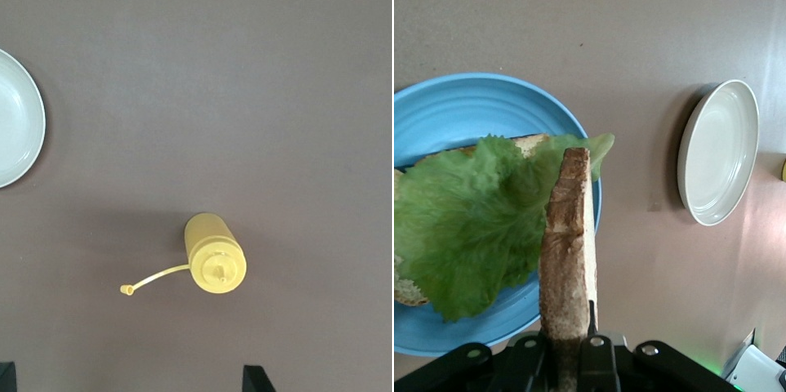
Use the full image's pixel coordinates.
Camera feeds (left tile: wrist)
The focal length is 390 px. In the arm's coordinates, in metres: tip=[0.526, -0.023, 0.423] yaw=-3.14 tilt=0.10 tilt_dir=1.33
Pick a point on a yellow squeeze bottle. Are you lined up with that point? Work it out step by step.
Yellow squeeze bottle: pixel (215, 254)
Going straight down, the gripper lands at: (154, 212)
Gap right in the picture ~ 0.069 m
Gap up in the picture ~ -0.020 m
Picture right, in the arm's axes = (cos(yaw), sin(yaw)) = (cos(-3.14), sin(-3.14)) = (-1.000, -0.002)
Picture up, in the arm's axes = (-sin(yaw), cos(yaw)) = (0.002, -1.000)
Move = gap right * picture right + gap up * picture up = 0.069 * (-1.000, -0.002) + (-0.020) * (0.002, -1.000) = (-0.069, 0.020) m
Target = tip + move = (0.526, -0.023) + (-0.069, 0.020) = (0.457, -0.003) m
Length of the move = sqrt((-0.069)**2 + 0.020**2) = 0.072 m
Lined up (within 0.02 m)? 0.072 >= 0.02, so no
